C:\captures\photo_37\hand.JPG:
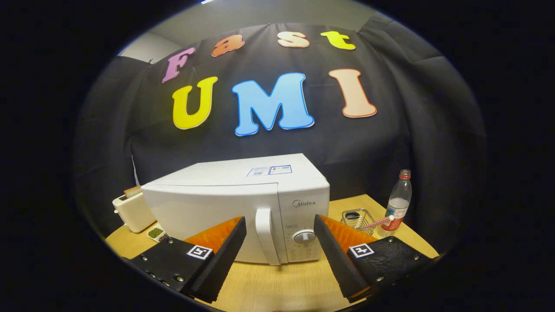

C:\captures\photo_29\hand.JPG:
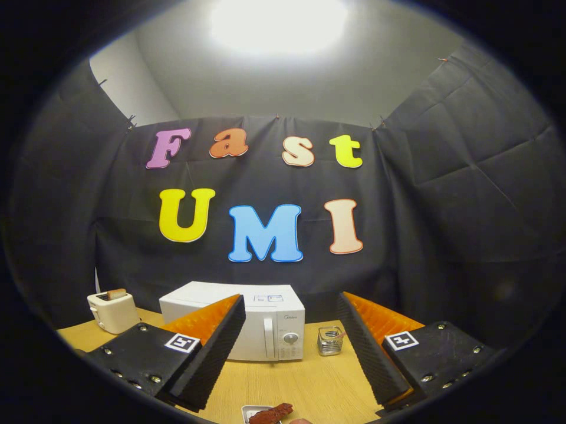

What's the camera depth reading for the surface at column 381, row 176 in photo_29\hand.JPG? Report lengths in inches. 38.0 inches
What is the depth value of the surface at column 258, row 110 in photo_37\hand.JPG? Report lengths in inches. 22.4 inches
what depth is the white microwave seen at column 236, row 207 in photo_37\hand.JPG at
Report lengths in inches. 7.2 inches
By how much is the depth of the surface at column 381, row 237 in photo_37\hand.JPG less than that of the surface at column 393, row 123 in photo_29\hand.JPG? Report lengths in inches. 25.9 inches
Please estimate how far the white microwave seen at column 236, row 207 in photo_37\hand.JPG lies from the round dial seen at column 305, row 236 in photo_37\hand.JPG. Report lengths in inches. 4.7 inches
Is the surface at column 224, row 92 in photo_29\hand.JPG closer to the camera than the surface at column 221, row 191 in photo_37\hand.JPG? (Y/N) N
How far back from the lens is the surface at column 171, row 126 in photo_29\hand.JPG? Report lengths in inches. 40.6 inches
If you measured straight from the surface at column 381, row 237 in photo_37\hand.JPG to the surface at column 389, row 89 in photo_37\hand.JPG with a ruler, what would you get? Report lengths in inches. 27.5 inches
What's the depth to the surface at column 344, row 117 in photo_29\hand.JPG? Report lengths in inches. 82.5 inches
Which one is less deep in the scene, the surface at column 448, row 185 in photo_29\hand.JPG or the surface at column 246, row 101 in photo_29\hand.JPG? The surface at column 448, row 185 in photo_29\hand.JPG
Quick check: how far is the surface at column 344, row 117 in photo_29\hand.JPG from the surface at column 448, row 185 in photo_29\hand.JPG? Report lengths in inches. 79.7 inches
